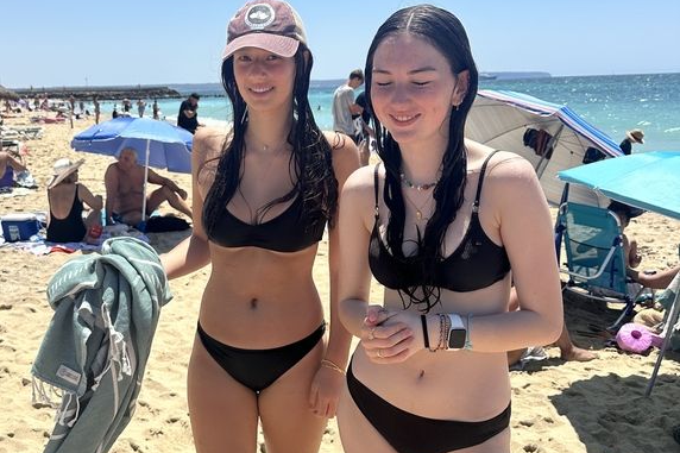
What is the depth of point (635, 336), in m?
5.816
